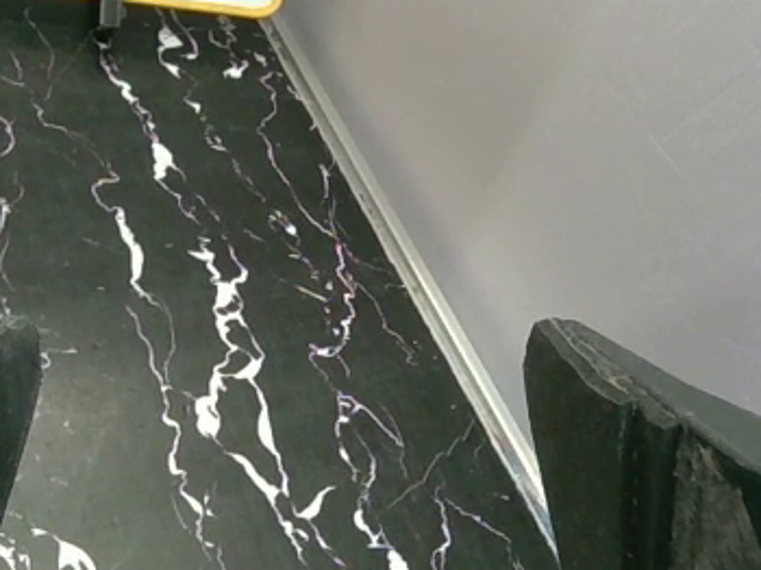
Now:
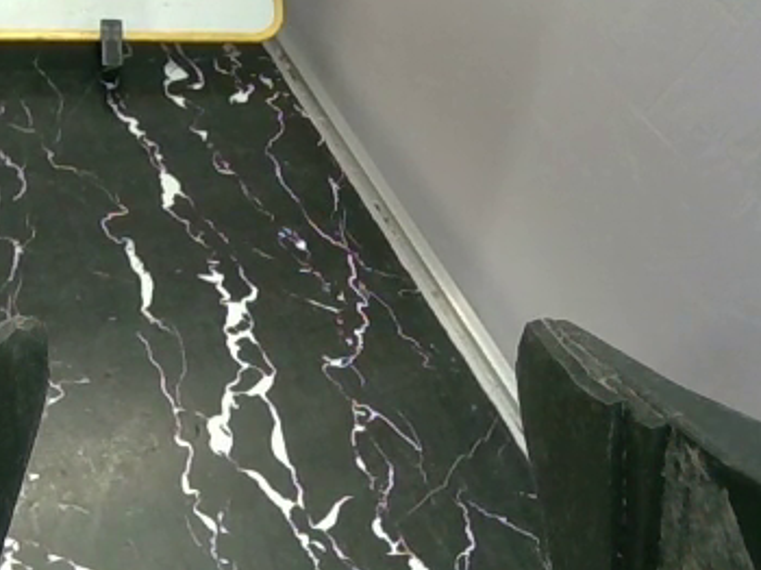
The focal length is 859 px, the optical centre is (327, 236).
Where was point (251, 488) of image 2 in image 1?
[237, 472]
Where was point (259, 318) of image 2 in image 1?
[249, 301]
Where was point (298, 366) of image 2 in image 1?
[286, 352]
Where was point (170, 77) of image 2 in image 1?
[164, 44]
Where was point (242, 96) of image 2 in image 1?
[236, 72]
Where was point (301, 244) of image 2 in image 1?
[291, 229]
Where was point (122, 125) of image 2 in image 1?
[115, 88]
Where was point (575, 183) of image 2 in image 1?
[575, 198]
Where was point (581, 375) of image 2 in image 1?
on the gripper
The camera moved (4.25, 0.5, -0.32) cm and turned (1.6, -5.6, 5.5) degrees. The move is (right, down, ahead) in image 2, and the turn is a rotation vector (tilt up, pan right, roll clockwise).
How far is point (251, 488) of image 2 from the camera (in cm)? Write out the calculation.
Match in image 1: (237, 472)
Lens distortion: small
With the camera's turn undone = (237, 472) rotated by (-1.6, 5.6, -5.5) degrees = (345, 501)
Disparity in x = 345 - 251 = 94 px
Pixels from centre = 345 - 327 = 18 px
Depth = (focal length * move right - pixels from centre * move ahead) / disparity = (859 * 4.25 - 18 * (-0.32)) / 94 = (3650.75 - (-5.76)) / 94 = 3656.51 / 94 = 38.9 cm
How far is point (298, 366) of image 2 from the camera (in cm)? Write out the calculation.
Match in image 1: (286, 352)
Lens distortion: small
With the camera's turn undone = (286, 352) rotated by (-1.6, 5.6, -5.5) degrees = (382, 376)
Disparity in x = 382 - 298 = 84 px
Pixels from centre = 382 - 327 = 55 px
Depth = (focal length * move right - pixels from centre * move ahead) / disparity = (859 * 4.25 - 55 * (-0.32)) / 84 = (3650.75 - (-17.6)) / 84 = 3668.35 / 84 = 43.7 cm
